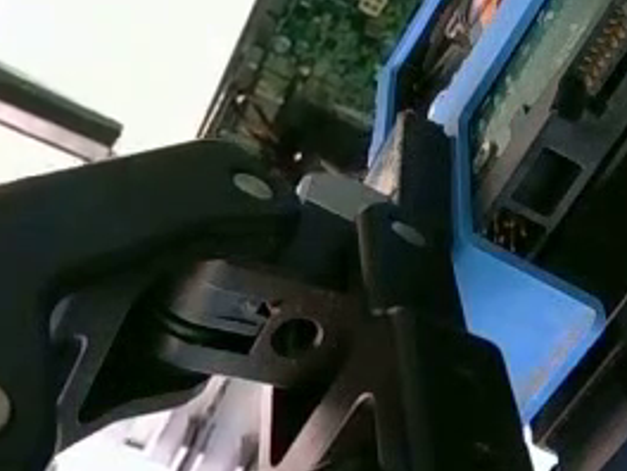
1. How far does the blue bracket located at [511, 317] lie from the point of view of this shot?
~13.3 centimeters
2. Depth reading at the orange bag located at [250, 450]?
no orange bag in view
